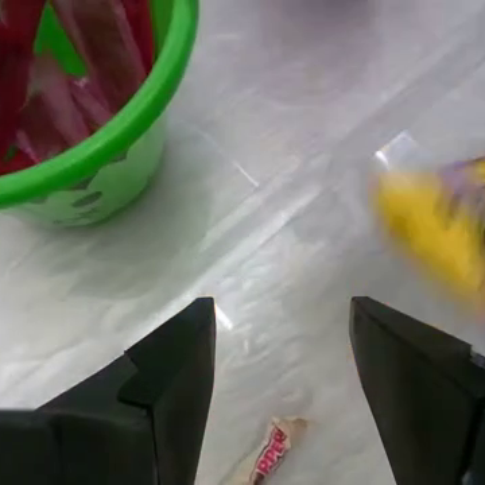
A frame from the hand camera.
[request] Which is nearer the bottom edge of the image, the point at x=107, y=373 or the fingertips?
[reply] The point at x=107, y=373.
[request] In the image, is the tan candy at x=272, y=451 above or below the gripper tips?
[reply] Below.
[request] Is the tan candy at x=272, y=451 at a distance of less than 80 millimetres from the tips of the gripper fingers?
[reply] No.
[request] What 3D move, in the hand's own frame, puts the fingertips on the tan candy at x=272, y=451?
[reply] Right: 6 millimetres, then down: 129 millimetres, then forward: 87 millimetres.
